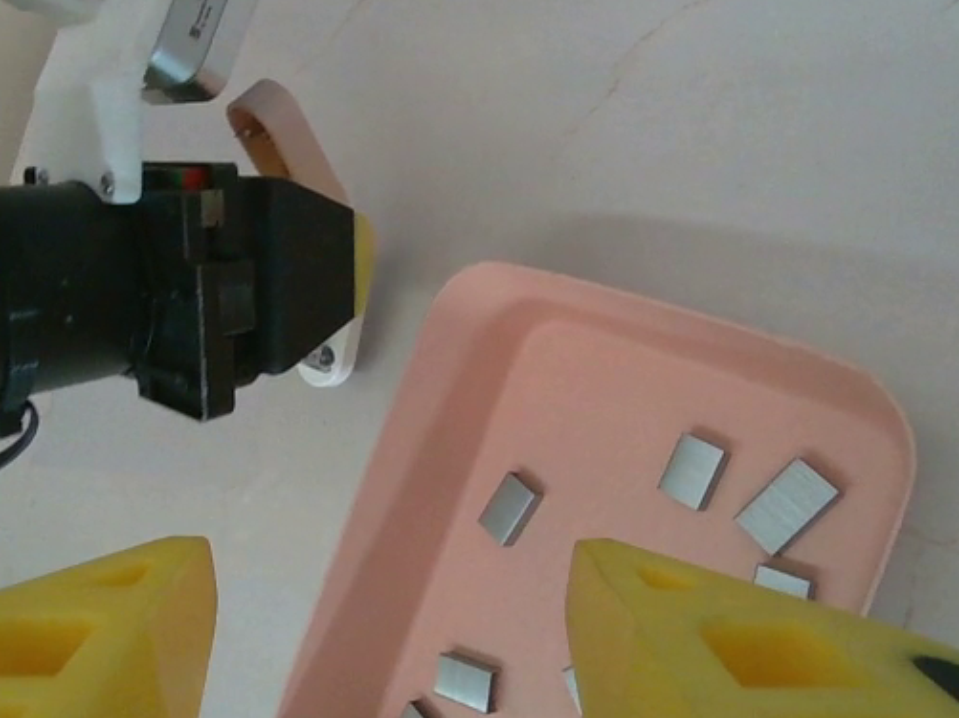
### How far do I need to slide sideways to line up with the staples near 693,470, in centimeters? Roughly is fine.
Seen from the wrist camera, the staples near 693,470 is offset from the fingertips by 8 centimeters right.

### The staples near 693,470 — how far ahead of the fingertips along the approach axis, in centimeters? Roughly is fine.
Looking down the gripper's axis, the fingertips are behind the staples near 693,470 by 9 centimeters.

